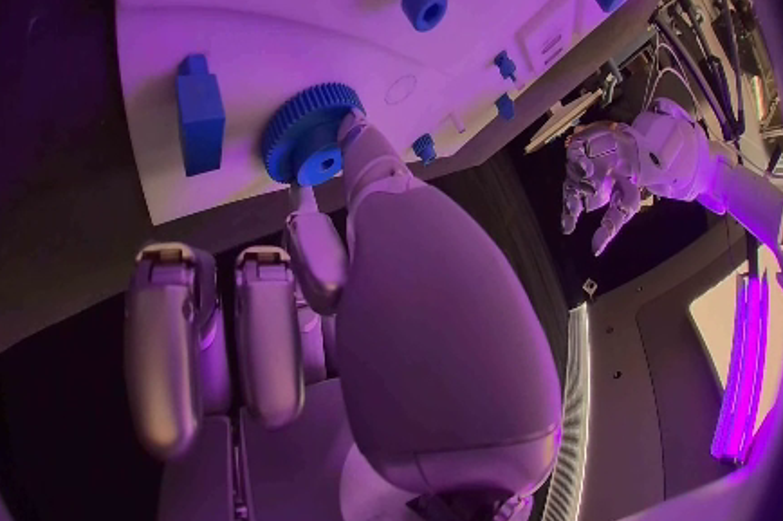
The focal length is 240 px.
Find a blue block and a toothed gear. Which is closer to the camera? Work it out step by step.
Blue block: at (201, 110), depth ≈ 5.5 cm
Toothed gear: at (311, 132), depth ≈ 11.1 cm
Depths: 5.5 < 11.1
Closer to the camera: blue block
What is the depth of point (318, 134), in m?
0.111
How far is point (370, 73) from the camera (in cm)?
11.5
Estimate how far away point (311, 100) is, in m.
0.102
